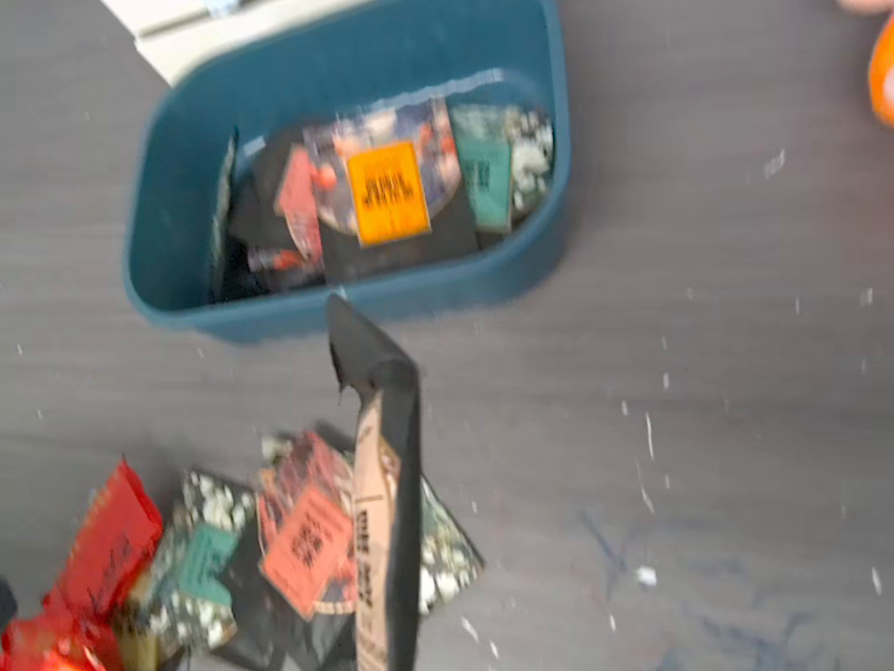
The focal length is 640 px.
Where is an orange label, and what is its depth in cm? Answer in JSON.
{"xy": [383, 171], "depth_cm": 31.4}
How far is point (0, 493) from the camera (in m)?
0.42
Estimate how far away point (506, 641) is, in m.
0.28
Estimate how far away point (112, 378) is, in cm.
41.4
